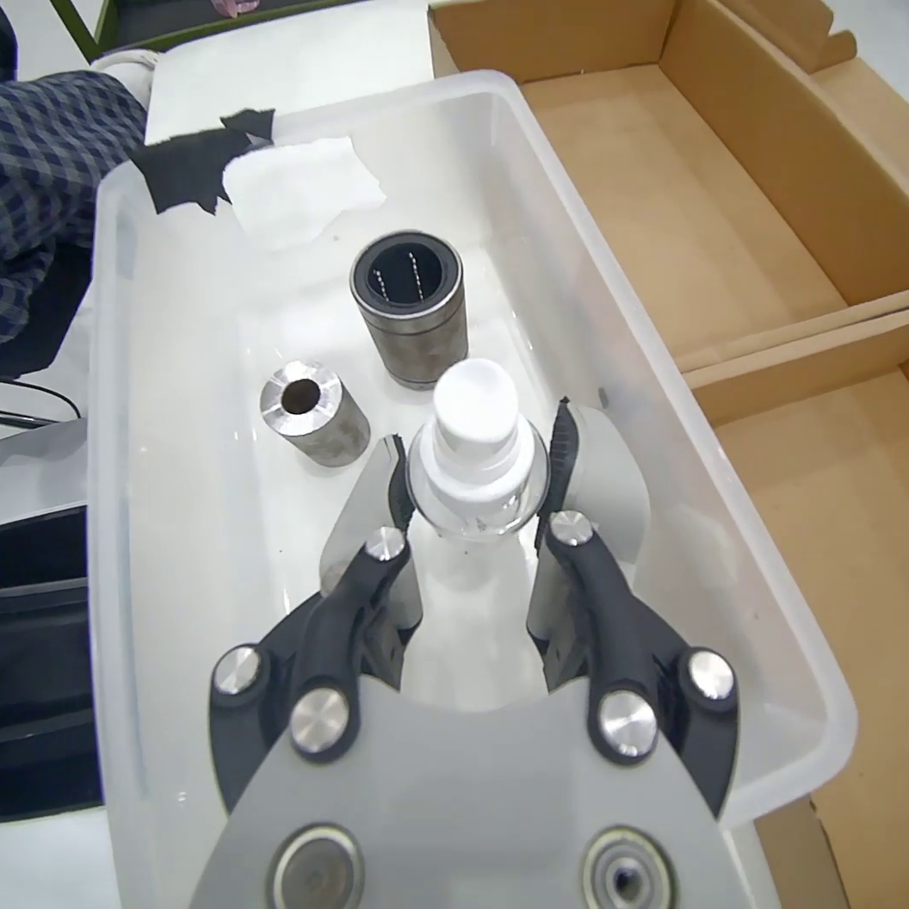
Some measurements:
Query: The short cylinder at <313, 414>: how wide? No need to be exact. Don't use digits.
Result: Three centimetres.
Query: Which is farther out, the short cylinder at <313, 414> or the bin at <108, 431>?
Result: The short cylinder.
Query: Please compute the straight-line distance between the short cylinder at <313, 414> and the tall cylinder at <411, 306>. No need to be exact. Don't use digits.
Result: Six centimetres.
